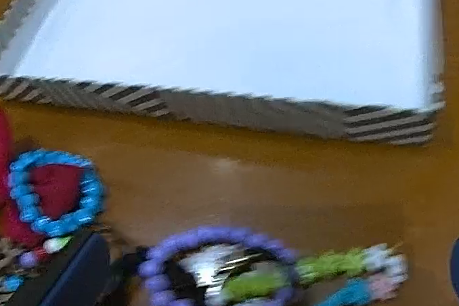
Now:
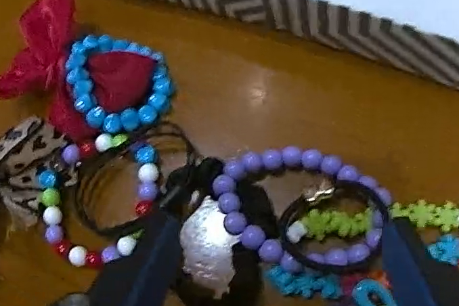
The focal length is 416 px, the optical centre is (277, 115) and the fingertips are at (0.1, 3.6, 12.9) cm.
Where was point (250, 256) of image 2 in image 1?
out of view
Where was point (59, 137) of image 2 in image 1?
[16, 247]
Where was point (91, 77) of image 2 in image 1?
[35, 190]
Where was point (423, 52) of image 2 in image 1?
[305, 117]
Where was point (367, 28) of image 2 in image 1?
[250, 107]
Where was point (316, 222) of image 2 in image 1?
[238, 287]
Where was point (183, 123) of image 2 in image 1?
[115, 219]
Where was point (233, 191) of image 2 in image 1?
[161, 273]
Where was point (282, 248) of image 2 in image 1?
out of view
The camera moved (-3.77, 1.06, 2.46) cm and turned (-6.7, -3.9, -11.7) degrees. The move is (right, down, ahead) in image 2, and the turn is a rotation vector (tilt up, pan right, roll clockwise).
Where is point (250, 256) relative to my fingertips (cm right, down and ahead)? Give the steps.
Same point in image 1: out of view, so can't triangulate
Depth ≈ 16.2 cm
Right of the camera ≈ -1.1 cm
Down from the camera ≈ 5.7 cm
From the fingertips = (right, down, depth) - fingertips = (-1.1, 5.7, 16.2) - (0.1, 3.6, 12.9) = (-1.2, 2.1, 3.3) cm
Between the fingers? no
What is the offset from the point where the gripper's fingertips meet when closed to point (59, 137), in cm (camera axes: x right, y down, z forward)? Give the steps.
Same point in image 1: (16, 247)
Lens distortion: too large to triangulate
Depth ≈ 18.7 cm
Right of the camera ≈ -10.9 cm
Down from the camera ≈ 1.1 cm
From the fingertips = (right, down, depth) - fingertips = (-10.9, 1.1, 18.7) - (0.1, 3.6, 12.9) = (-11.0, -2.5, 5.8) cm
Between the fingers? no
